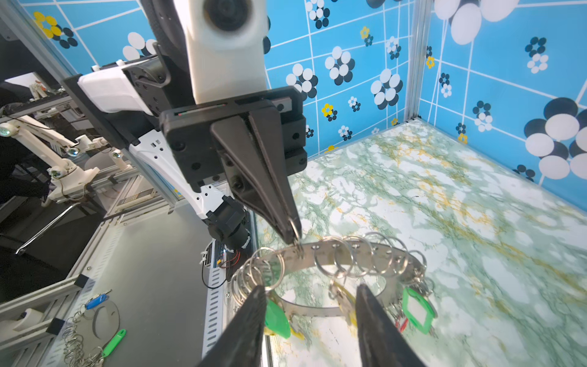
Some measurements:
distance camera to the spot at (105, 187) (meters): 1.011
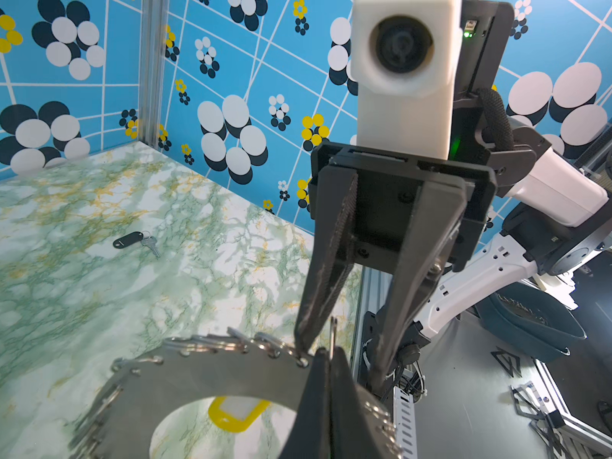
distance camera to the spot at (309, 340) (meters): 0.114
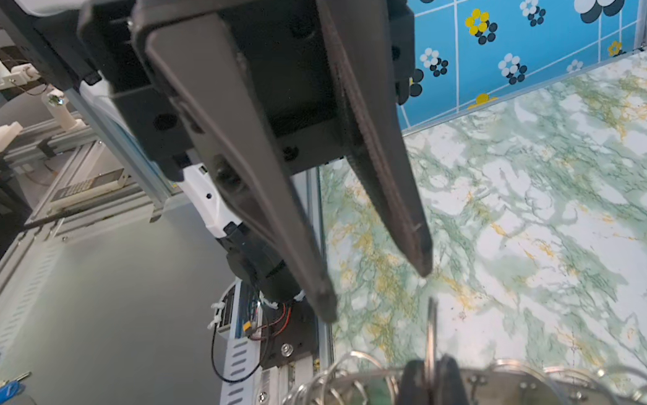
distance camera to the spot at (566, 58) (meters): 0.738
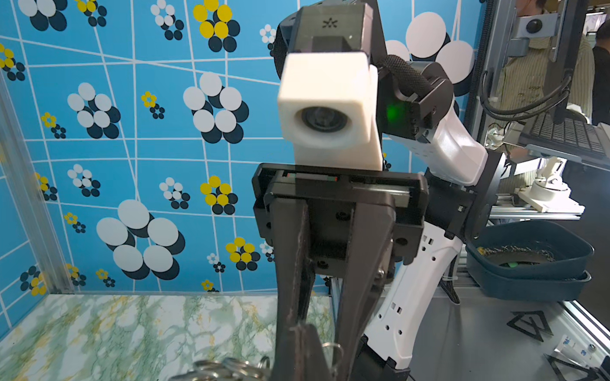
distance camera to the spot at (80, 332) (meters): 0.637
